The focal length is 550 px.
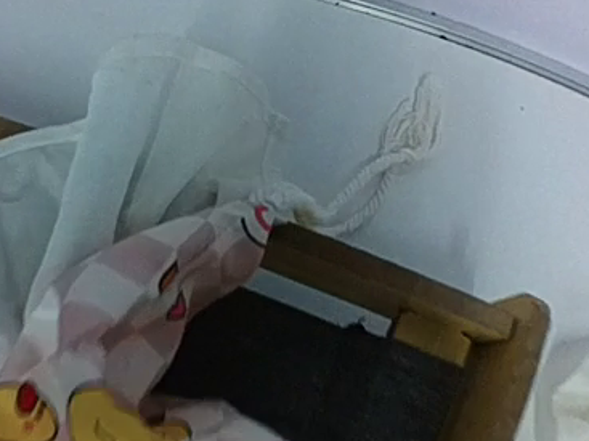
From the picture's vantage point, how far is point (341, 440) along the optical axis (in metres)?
0.195

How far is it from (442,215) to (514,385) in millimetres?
144

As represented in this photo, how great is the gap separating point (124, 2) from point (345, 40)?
0.146 metres

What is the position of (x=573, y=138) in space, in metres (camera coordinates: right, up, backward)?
(0.188, 0.058, -0.339)

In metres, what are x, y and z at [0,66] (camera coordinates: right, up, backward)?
(-0.186, 0.104, -0.312)

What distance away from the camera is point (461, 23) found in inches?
14.06

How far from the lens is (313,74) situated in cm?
32.9

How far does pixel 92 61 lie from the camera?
31.8 centimetres

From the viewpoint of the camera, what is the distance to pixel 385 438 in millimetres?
195

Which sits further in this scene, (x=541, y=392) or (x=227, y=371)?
(x=541, y=392)

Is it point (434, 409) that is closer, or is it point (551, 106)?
point (434, 409)

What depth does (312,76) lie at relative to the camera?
0.329m

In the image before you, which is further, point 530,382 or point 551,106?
point 551,106

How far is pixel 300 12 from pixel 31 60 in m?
0.176

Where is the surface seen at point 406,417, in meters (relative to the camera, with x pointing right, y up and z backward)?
(0.044, -0.074, -0.198)

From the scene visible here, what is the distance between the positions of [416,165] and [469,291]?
0.078m

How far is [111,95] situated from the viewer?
0.634 ft

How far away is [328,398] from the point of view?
20.2 cm

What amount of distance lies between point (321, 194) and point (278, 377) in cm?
12.8

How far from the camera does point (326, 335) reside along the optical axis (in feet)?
0.698

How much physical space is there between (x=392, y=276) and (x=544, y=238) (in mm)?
165
